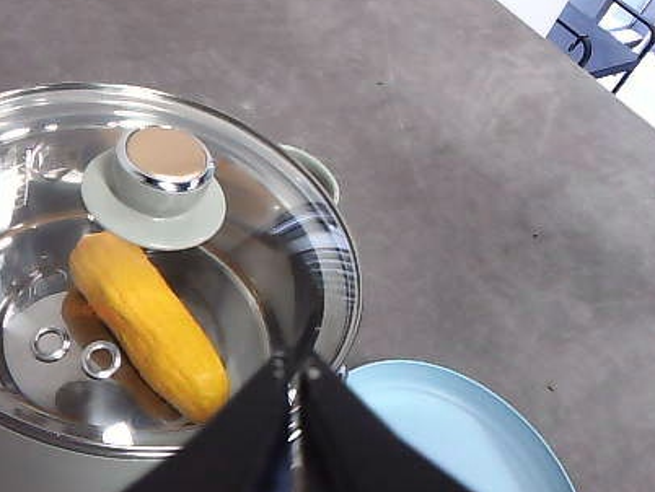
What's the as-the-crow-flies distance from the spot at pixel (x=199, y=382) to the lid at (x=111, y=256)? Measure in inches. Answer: About 4 inches, straight-line.
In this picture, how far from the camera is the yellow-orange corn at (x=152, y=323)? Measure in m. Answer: Around 0.41 metres.
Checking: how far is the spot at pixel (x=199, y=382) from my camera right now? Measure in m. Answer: The depth is 0.40 metres.
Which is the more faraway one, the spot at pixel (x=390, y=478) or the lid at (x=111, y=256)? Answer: Farther: the lid at (x=111, y=256)
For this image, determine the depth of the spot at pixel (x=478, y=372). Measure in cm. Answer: About 59 centimetres from the camera.
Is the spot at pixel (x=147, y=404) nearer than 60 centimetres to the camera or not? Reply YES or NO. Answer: YES
